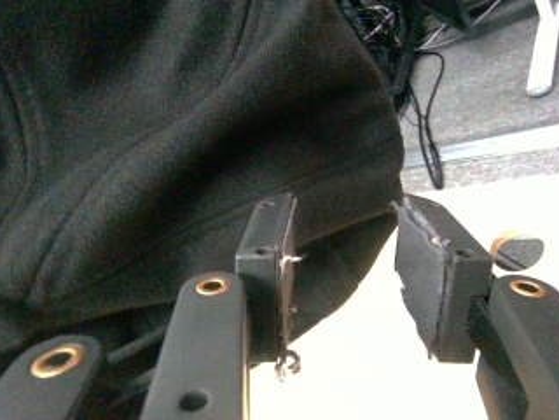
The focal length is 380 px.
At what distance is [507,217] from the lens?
1.259 feet

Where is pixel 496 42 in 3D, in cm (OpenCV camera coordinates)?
(95.8, -73.6, 159.2)

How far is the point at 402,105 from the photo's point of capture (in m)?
1.805

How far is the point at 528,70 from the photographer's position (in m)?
1.371

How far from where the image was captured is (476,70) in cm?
158.1

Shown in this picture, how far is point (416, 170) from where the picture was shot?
1490 millimetres

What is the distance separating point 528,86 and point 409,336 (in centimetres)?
132.1

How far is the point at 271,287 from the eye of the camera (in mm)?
76

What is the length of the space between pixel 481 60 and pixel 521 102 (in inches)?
15.16

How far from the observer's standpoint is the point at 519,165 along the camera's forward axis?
1.187 m

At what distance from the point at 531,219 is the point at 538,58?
1346 millimetres

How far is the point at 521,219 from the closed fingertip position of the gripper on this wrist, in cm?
35.0

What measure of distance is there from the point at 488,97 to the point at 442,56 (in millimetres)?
478

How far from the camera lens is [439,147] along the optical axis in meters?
1.476

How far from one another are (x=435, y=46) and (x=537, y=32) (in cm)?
52.4

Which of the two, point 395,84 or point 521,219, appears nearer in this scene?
point 521,219

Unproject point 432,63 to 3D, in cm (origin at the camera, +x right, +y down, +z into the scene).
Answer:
(76.4, -72.9, 183.5)

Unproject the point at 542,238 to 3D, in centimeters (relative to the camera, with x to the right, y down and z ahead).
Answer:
(25.4, 2.8, 34.6)

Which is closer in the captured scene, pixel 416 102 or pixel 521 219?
pixel 521 219

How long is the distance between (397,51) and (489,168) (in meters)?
0.924

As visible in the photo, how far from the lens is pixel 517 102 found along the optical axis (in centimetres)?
132.8

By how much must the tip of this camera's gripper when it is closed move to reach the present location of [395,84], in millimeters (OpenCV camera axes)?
(560, -626, 1727)
